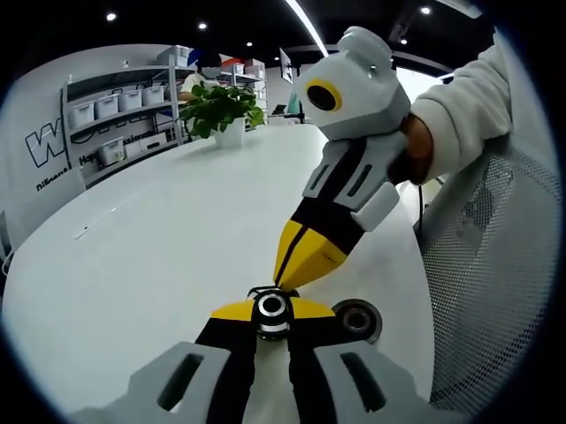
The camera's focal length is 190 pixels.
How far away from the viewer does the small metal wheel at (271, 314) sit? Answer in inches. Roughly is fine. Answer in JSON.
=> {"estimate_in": 4}
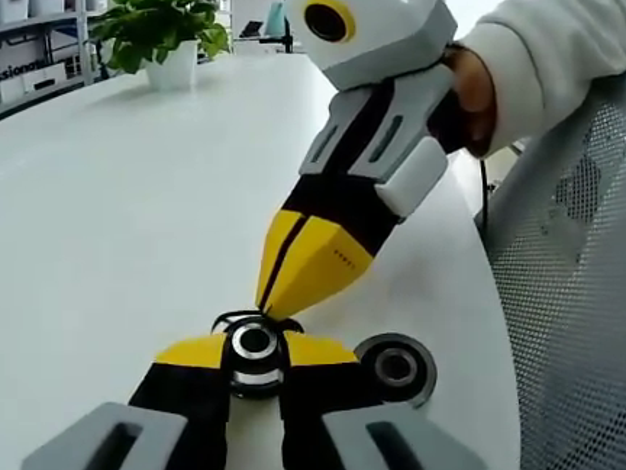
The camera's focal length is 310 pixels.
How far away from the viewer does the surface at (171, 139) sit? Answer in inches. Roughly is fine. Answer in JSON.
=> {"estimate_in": 14}
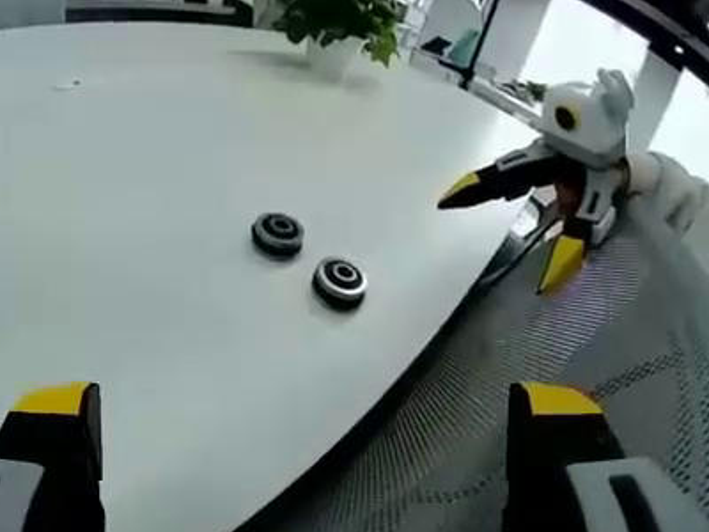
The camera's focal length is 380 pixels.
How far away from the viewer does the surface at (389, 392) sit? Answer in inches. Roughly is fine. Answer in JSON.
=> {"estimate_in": 10}
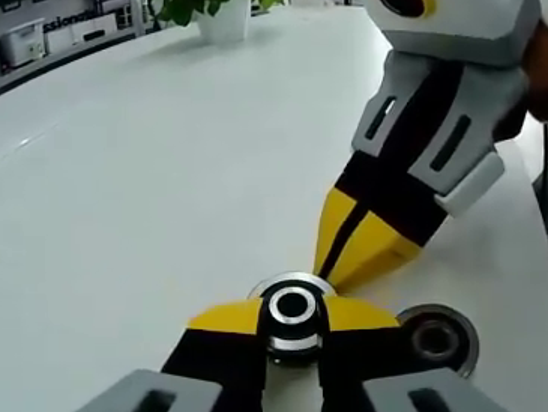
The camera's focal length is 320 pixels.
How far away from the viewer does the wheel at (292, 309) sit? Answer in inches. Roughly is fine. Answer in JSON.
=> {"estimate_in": 5}
